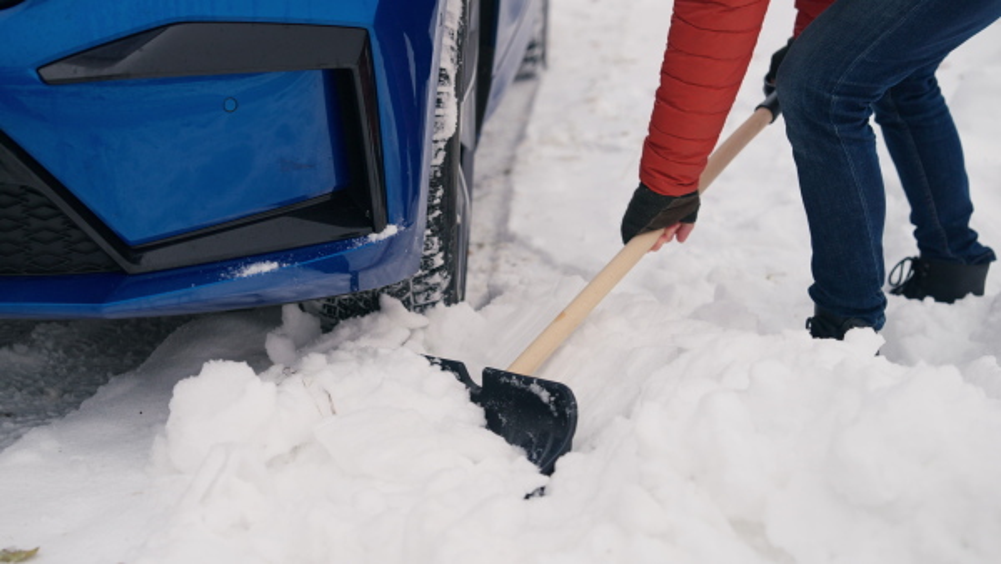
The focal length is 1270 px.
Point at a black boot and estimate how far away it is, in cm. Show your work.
Position in the image: (936, 279)
Endpoints: (890, 279), (986, 279)
Size in pixels = 986 - 890 = 96 px
Physical size ≈ 26.0 cm
Distance = focal length * physical size / size in pixels = 1270 * 26.0 / 96 = 344.0 cm
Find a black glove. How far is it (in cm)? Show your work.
Position in the image: (658, 211)
Endpoints: (623, 219), (698, 202)
Size in pixels = sqrt((698 - 623)^2 + (219 - 202)^2) = 77 px
Physical size ≈ 18.1 cm
Distance = focal length * physical size / size in pixels = 1270 * 18.1 / 77 = 298.5 cm
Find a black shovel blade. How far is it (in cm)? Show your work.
Position in the image: (524, 411)
Endpoints: (429, 357), (571, 443)
Size in pixels = sqrt((571 - 429)^2 + (443 - 357)^2) = 166 px
Physical size ≈ 35.0 cm
Distance = focal length * physical size / size in pixels = 1270 * 35.0 / 166 = 267.8 cm
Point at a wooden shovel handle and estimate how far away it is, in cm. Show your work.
Position in the image: (631, 256)
Endpoints: (518, 372), (768, 109)
Size in pixels = sqrt((768 - 518)^2 + (372 - 109)^2) = 363 px
Physical size ≈ 86.7 cm
Distance = focal length * physical size / size in pixels = 1270 * 86.7 / 363 = 303.3 cm
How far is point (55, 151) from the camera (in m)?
2.41
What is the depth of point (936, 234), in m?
3.39
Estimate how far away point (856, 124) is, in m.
2.86
